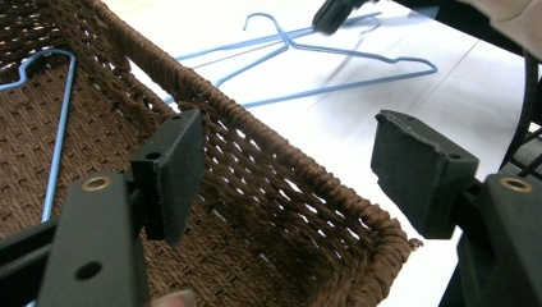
Question: What depth would a depth sensor at the camera report for the wicker basket located at (269, 159)?
A. 15 cm
B. 9 cm
Answer: A

Question: Estimate depth: the spot at (446, 164).
A. 4 cm
B. 8 cm
Answer: B

Question: Can you measure the wicker basket located at (269, 159) to the spot at (101, 237)?
A. 14 cm
B. 10 cm
Answer: B

Question: Work out which of the spot at (267, 136) and the spot at (120, 111) is closer to the camera.
A. the spot at (267, 136)
B. the spot at (120, 111)
Answer: A

Question: Checking: how far is the spot at (101, 237) from my camera right now?
A. 6 cm
B. 10 cm
C. 3 cm
Answer: A

Question: The spot at (345, 85) or the spot at (375, 244), which one's closer?
A. the spot at (345, 85)
B. the spot at (375, 244)
Answer: B

Question: How much distance separates the camera from the spot at (35, 170)?
A. 23 cm
B. 40 cm
C. 13 cm
Answer: A

